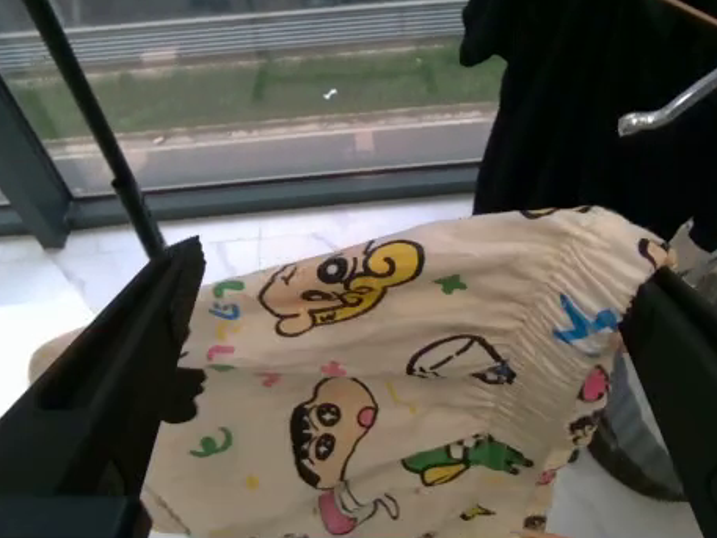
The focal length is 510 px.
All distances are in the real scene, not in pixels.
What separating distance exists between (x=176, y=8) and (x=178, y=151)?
421mm

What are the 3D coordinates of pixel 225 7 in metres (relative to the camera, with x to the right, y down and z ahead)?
(-0.321, -0.630, 1.220)

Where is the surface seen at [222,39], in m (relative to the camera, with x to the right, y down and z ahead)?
(-0.344, -0.577, 1.279)

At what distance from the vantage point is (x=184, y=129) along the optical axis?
4.800 feet

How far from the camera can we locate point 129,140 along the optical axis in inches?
57.68

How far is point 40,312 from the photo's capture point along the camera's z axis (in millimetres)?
1377

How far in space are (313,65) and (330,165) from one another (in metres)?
0.33

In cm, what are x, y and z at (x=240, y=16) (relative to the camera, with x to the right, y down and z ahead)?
(-28.8, -61.7, 124.1)

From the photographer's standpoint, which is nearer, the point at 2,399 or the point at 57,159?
the point at 2,399

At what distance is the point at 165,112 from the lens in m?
1.42

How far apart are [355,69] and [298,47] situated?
0.16 meters

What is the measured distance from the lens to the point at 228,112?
143.9cm

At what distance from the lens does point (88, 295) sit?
1.41 meters

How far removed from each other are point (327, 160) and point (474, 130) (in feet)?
1.51

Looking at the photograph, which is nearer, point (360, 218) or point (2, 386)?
point (2, 386)

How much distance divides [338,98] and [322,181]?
0.886 ft

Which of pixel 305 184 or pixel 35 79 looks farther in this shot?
pixel 305 184

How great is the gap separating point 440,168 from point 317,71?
489 millimetres

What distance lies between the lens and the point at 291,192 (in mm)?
1582

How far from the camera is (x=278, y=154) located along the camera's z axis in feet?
5.12

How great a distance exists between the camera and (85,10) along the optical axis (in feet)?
3.90
